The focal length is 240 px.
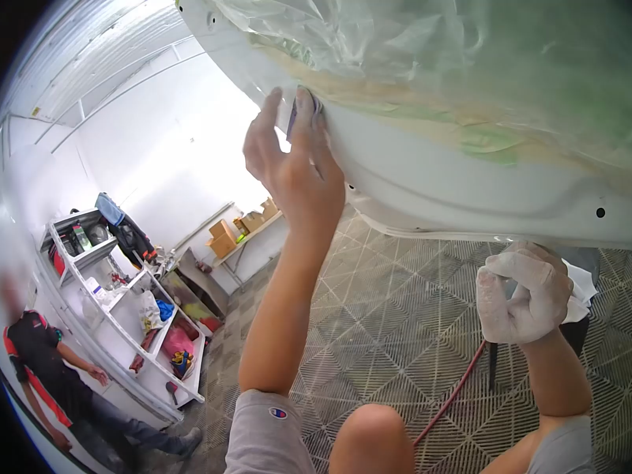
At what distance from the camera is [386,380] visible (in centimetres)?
81.2

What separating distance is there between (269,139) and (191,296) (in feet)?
7.415

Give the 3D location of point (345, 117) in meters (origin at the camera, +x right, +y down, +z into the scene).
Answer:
(0.023, -0.105, 0.194)

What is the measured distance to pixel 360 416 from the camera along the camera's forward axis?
1.081 feet

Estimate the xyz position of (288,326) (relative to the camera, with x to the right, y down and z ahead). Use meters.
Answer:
(-0.033, 0.102, 0.264)

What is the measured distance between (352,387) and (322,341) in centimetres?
35.7

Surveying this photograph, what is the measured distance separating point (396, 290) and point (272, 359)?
3.522ft

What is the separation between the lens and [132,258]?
1914 mm

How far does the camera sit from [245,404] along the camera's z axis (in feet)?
0.771

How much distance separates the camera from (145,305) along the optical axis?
1590 mm

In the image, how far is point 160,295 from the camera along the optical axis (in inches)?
81.25

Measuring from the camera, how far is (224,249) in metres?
2.504

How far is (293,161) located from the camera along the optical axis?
0.673 feet

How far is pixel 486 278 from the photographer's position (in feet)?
0.434

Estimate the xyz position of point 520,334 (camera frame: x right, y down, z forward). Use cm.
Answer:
(15.2, 7.5, 12.3)
